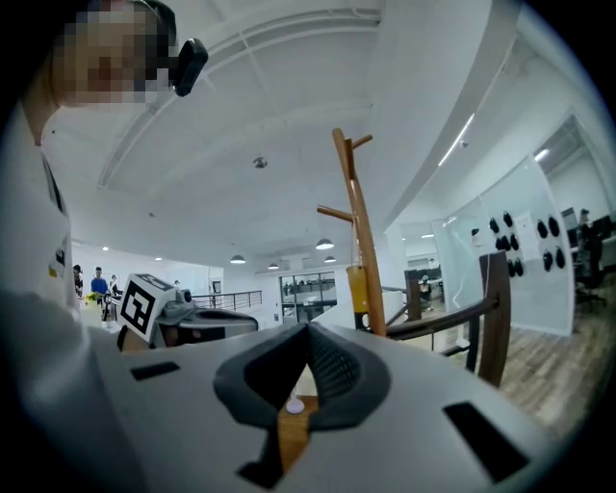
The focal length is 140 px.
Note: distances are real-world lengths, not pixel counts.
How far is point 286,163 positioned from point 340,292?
605.4cm

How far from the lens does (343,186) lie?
11.446ft

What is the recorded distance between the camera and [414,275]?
5.955 feet

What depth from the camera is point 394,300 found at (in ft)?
6.483

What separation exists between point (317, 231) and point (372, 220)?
2955mm

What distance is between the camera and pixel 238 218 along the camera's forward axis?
14.085 feet

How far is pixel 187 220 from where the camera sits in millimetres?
3961

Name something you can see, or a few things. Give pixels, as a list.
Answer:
- rack (356, 227)

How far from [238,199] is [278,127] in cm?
220.9

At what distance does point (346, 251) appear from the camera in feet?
23.190

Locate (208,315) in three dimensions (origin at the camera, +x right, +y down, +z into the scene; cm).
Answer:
(-16.7, 11.3, 20.1)

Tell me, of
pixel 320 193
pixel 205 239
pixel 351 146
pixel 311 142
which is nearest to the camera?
pixel 351 146

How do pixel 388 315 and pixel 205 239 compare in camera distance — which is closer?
pixel 388 315

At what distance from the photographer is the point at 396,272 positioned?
9.351 ft

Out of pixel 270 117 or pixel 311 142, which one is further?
pixel 311 142

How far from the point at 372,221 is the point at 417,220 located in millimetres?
1150

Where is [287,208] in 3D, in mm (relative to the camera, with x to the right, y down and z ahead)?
(-633, -1151, 4167)

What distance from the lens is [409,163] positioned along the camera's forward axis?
3.982 feet
